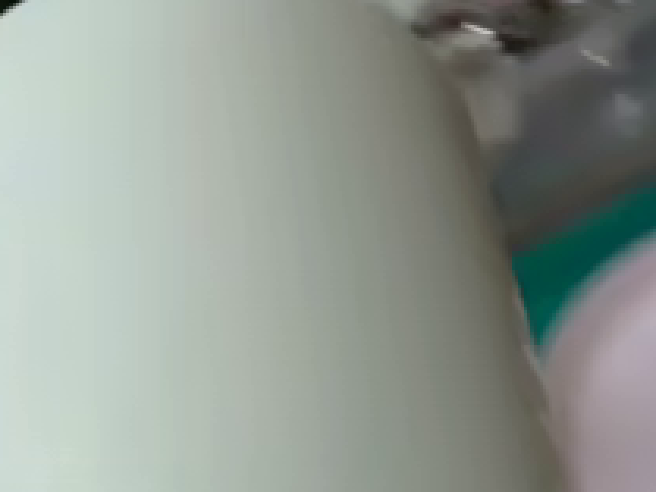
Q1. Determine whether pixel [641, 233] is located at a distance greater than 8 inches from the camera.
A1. Yep

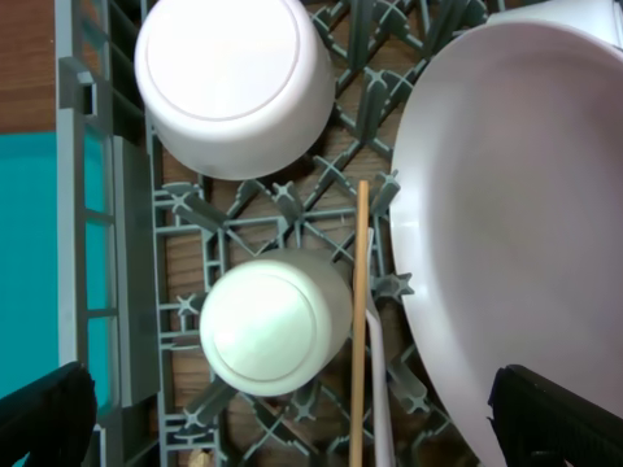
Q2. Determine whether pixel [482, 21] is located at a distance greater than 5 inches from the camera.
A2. Yep

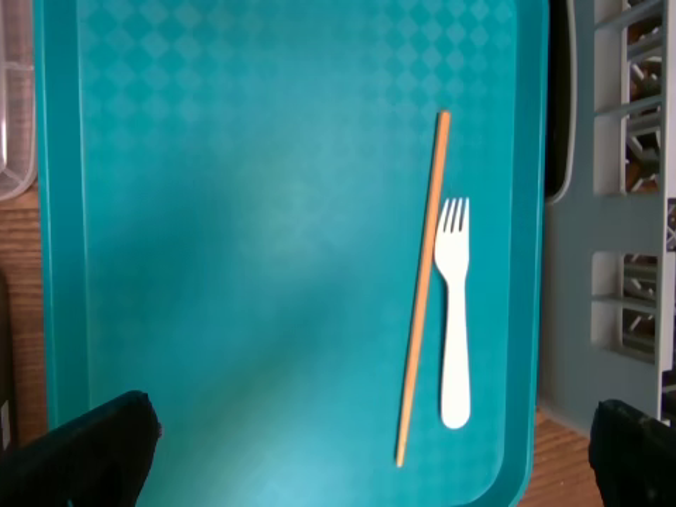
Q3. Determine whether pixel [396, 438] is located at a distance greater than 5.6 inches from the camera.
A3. Yep

